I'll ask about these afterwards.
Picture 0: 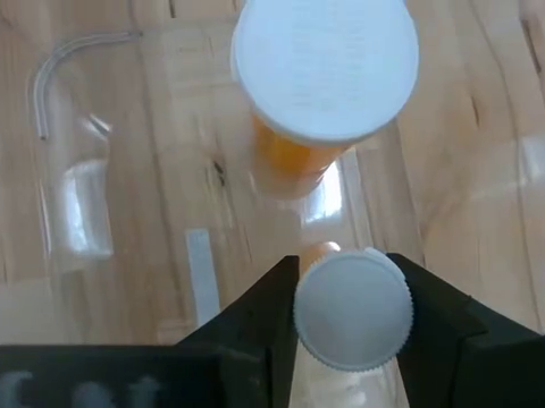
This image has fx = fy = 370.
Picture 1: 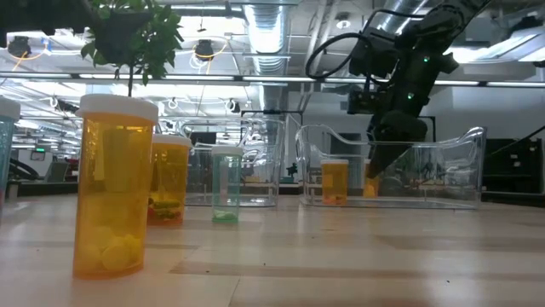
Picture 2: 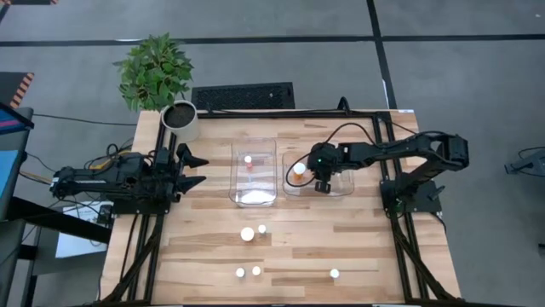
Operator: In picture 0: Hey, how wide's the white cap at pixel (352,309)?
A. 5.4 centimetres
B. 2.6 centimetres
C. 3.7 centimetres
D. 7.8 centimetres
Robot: B. 2.6 centimetres
